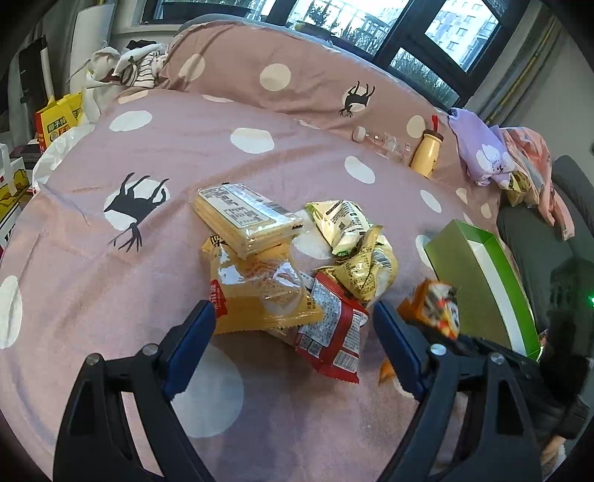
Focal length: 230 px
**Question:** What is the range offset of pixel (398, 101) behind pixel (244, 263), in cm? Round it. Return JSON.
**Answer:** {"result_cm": 32}

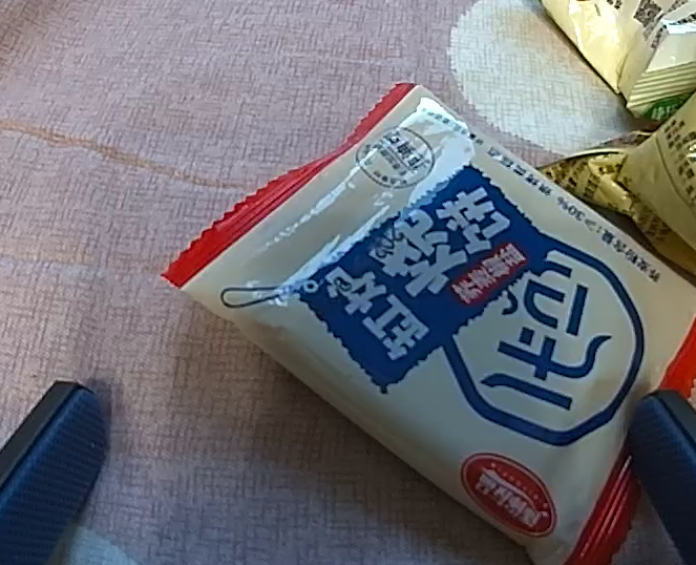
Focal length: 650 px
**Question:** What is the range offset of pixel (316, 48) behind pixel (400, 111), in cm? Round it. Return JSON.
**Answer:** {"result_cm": 2}

